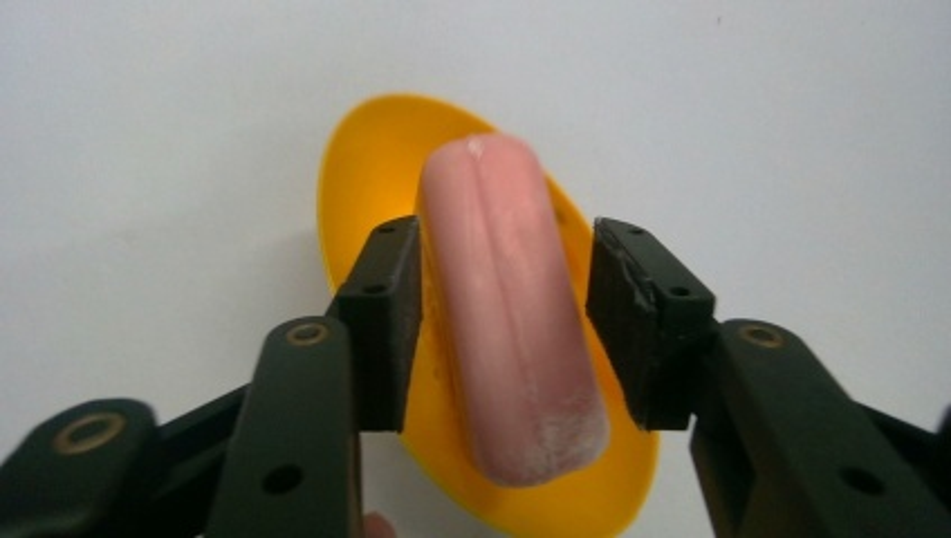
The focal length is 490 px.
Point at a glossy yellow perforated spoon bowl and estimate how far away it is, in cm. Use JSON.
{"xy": [391, 131], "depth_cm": 14.2}
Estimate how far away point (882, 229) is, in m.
0.231
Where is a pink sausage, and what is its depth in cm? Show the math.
Pixel: (537, 420)
Opposite edges: (462, 139), (550, 477)
Size in pixels = sqrt((550 - 462)^2 + (477 - 139)^2) = 349 px
Physical size: about 7.6 cm
Depth = focal length * physical size / size in pixels = 490 * 7.6 / 349 = 10.7 cm
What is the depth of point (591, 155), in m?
0.211
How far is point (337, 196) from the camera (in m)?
0.130
